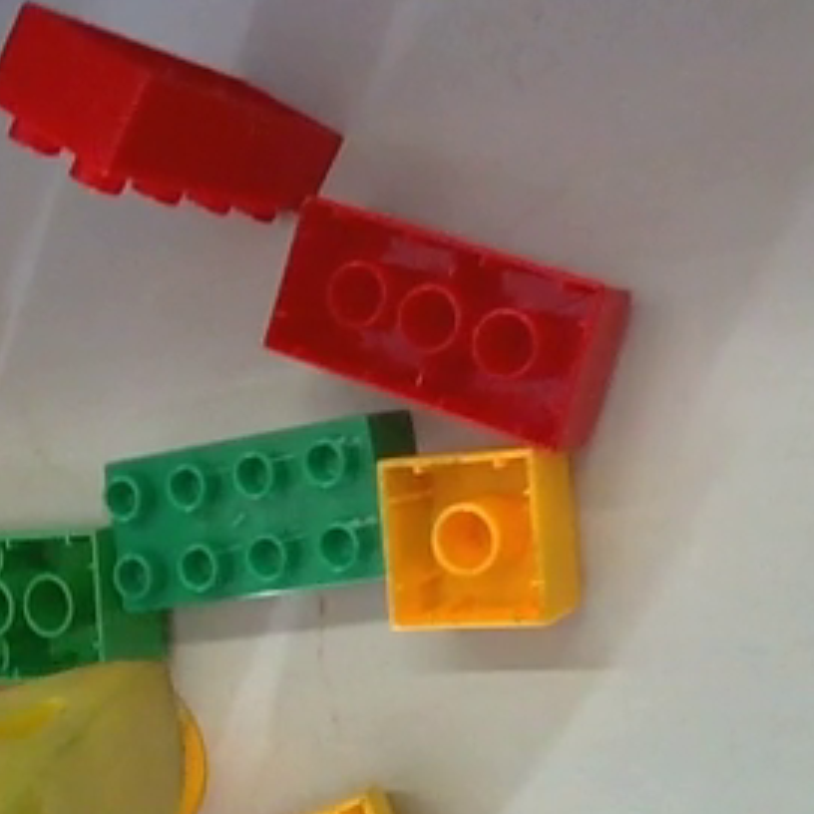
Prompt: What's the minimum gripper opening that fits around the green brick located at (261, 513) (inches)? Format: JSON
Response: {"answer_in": 1.2}

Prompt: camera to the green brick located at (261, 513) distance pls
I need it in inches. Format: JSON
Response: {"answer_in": 9.2}

